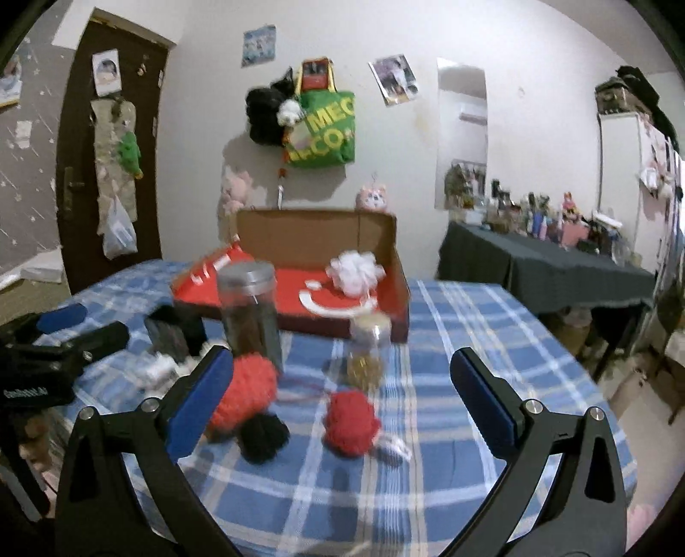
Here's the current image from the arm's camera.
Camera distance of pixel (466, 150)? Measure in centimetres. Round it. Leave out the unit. 121
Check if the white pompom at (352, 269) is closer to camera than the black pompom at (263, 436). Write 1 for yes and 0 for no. 0
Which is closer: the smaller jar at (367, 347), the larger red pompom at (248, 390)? larger red pompom
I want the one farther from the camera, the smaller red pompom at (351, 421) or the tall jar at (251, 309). tall jar
